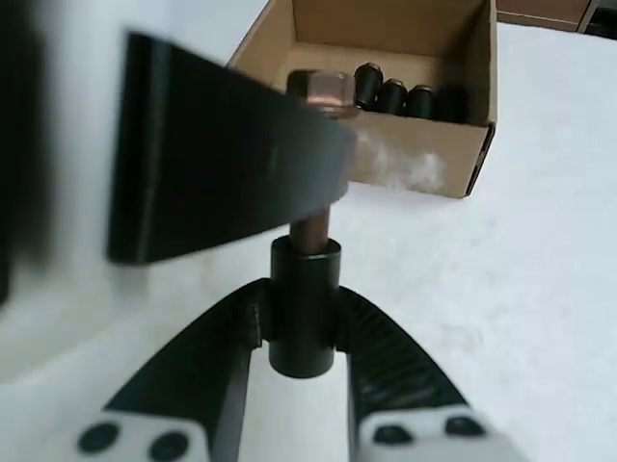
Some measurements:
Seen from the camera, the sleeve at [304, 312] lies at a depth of 0.122 metres.
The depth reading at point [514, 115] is 0.317 metres.
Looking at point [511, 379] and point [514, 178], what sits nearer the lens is point [511, 379].
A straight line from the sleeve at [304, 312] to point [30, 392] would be 0.149 metres long.
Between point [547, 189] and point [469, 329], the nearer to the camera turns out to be point [469, 329].
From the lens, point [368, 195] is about 0.267 metres away.
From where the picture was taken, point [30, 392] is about 0.191 metres away.
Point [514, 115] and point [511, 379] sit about 0.202 metres from each other.
